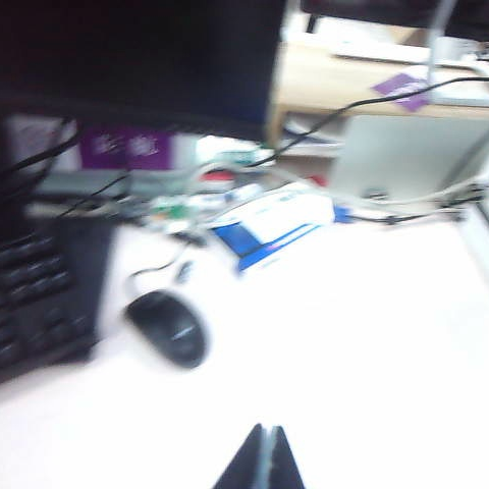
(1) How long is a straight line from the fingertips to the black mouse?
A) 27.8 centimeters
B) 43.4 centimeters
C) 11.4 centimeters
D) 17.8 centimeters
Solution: B)
